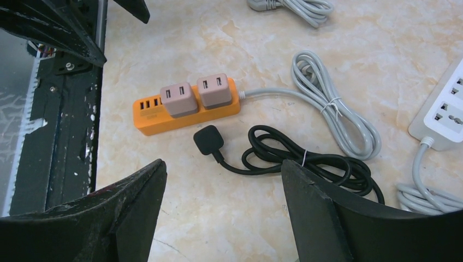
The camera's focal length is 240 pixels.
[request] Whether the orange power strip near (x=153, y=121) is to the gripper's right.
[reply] no
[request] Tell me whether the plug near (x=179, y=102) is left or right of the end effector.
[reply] left
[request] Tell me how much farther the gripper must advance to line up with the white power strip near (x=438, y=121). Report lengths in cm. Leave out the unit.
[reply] 12.3
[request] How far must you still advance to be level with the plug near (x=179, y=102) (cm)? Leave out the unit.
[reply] 14.5
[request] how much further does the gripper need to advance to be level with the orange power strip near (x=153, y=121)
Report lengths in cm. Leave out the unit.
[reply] 15.4
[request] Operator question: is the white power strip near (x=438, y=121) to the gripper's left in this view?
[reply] no
